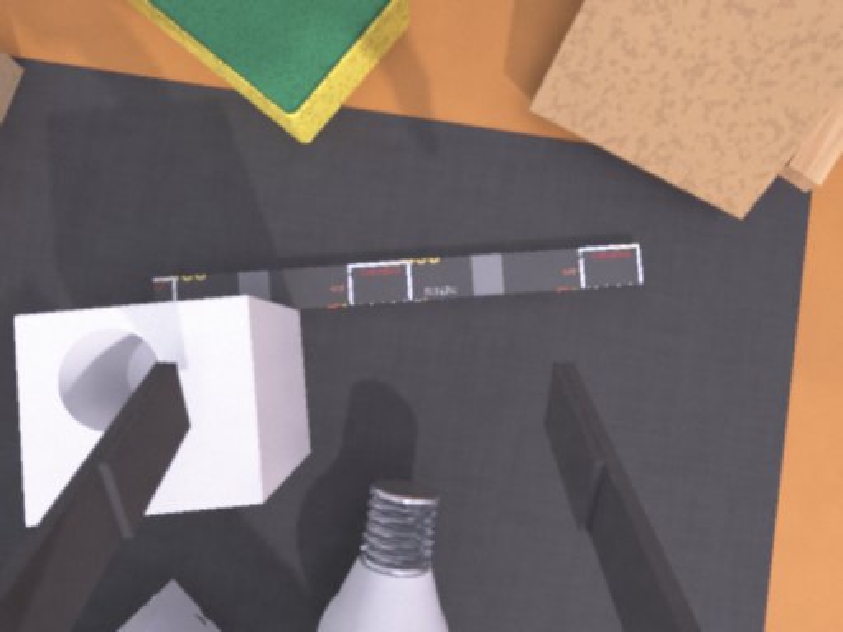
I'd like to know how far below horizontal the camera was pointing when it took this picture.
87°

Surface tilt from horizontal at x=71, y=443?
0°

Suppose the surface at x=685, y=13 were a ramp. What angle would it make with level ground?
34°

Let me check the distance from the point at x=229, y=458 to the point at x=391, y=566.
72 millimetres

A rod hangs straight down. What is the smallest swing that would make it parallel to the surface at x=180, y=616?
0°

